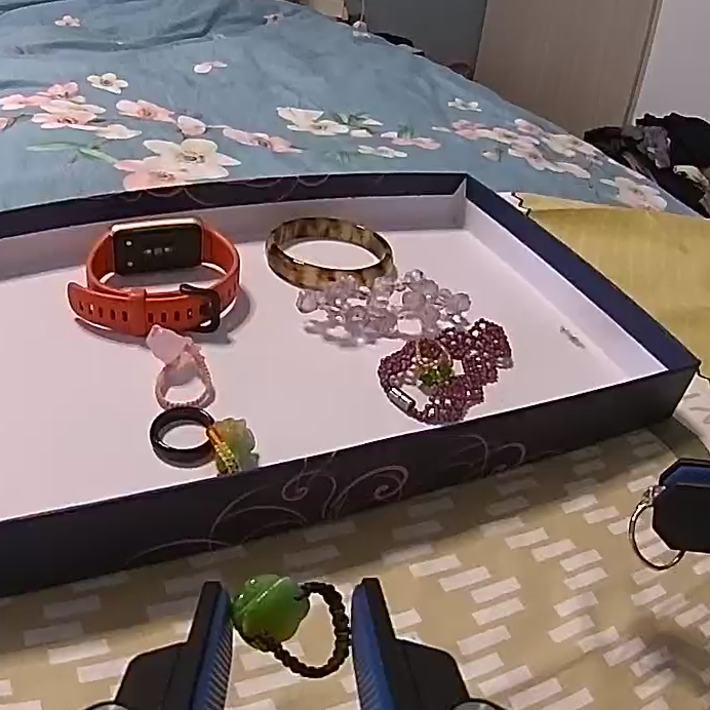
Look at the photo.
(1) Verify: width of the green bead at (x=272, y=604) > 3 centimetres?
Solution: No
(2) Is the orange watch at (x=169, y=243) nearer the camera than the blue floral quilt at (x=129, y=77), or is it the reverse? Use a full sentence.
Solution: Between the orange watch at (x=169, y=243) and the blue floral quilt at (x=129, y=77), the lens is nearest to the orange watch.
